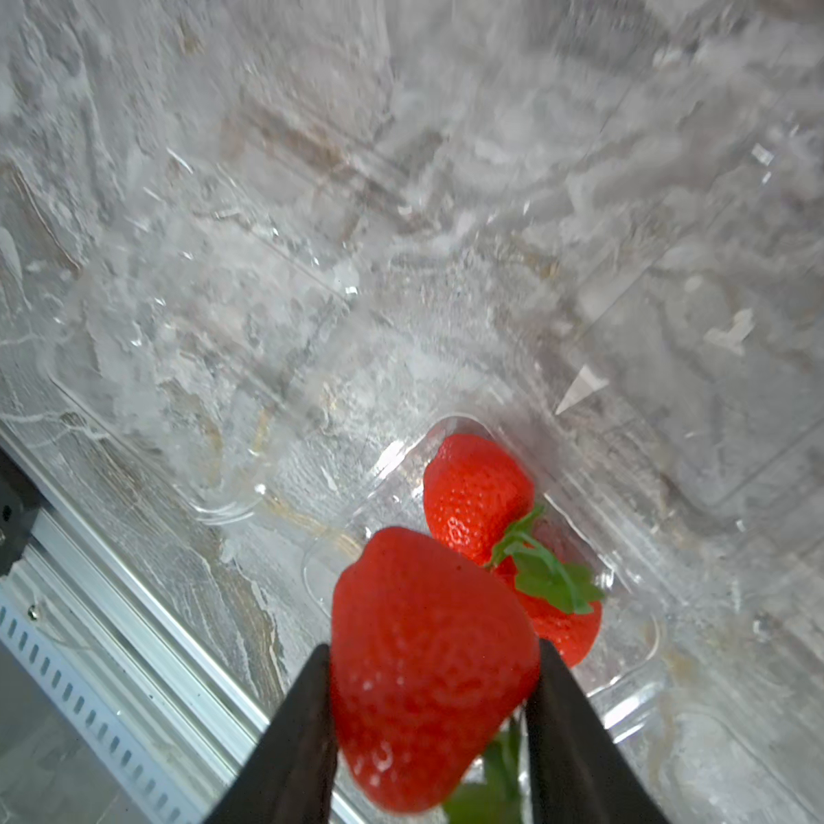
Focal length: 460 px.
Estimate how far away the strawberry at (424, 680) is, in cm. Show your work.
Physical size ≈ 3.6 cm
Edge pixels: (332, 607), (494, 736)
Size in pixels = sqrt((494 - 332)^2 + (736 - 607)^2) = 207 px
Distance from the camera = focal length * physical size / size in pixels = 460 * 3.6 / 207 = 8.0 cm
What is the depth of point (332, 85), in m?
0.17
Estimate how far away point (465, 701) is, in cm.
7.6
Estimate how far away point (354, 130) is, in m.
0.17
